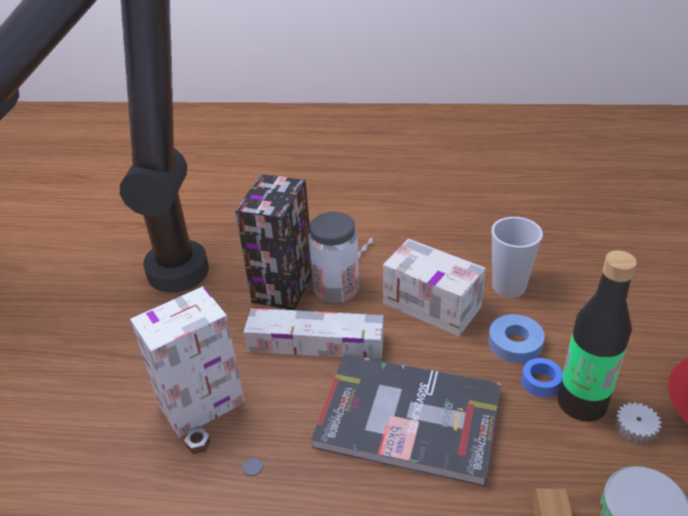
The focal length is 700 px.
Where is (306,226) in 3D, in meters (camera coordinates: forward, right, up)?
(1.017, -0.054, 0.045)

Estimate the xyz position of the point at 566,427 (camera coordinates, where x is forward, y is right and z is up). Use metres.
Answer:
(0.847, 0.268, -0.205)

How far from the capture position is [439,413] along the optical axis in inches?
33.51

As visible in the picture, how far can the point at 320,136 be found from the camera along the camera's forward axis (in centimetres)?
140.6

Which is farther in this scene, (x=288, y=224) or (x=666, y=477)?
(x=288, y=224)

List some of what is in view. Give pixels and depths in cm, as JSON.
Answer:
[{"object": "nut", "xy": [195, 436], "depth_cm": 85.3}, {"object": "box", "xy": [190, 359], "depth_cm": 80.1}]

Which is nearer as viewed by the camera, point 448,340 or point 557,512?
point 557,512

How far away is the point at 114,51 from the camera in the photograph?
1483 mm

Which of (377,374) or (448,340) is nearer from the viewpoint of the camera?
(377,374)

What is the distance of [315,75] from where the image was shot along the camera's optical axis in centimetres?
147.5

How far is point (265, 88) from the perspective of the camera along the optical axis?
1.505 metres

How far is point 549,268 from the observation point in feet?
3.510

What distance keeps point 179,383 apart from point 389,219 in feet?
1.650

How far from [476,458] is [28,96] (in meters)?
1.296

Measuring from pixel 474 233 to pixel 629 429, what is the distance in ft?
1.381

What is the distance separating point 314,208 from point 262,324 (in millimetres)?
326

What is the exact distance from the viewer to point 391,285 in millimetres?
991

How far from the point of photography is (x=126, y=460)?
0.838 metres
